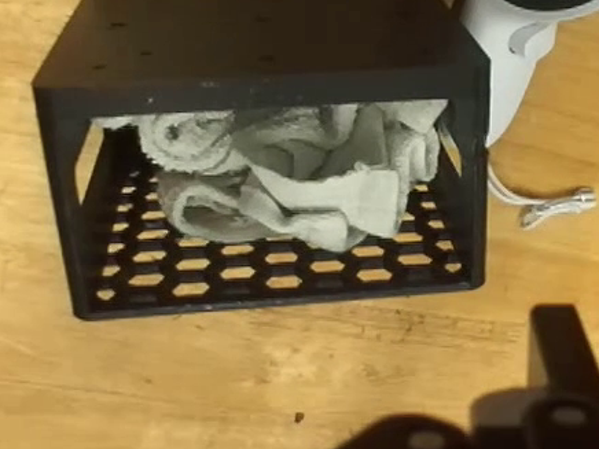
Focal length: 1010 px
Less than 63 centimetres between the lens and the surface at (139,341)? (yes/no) yes
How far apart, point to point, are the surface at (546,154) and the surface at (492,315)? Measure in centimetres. 9
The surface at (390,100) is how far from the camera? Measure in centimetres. 30
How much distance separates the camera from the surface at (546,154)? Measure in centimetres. 46
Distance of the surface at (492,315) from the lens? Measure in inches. 19
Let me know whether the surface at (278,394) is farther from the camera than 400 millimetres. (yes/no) yes
